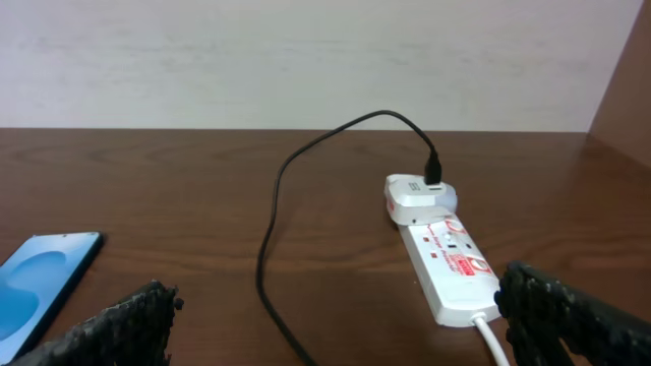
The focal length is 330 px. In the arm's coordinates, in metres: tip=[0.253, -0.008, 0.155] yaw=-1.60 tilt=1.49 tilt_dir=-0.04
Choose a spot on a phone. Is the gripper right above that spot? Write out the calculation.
Phone: at (42, 270)
Spot straight below the gripper: below the picture
Error right in the picture ≈ -0.250 m
Error up in the picture ≈ 0.153 m
Picture right, in the arm's axes = (cos(yaw), sin(yaw)) = (cos(-1.60), sin(-1.60)) = (-0.029, -1.000)
Picture up, in the arm's axes = (-sin(yaw), cos(yaw)) = (1.000, -0.029)
Move = error right × picture right + error up × picture up = -0.250 × (-0.029, -1.000) + 0.153 × (1.000, -0.029) = (0.160, 0.246) m
Target = tip + move = (0.253, -0.008) + (0.160, 0.246) = (0.413, 0.238) m
Length of the move = √(0.160² + 0.246²) = 0.293 m
Lined up (within 0.02 m)? 0.293 ≥ 0.02, so no
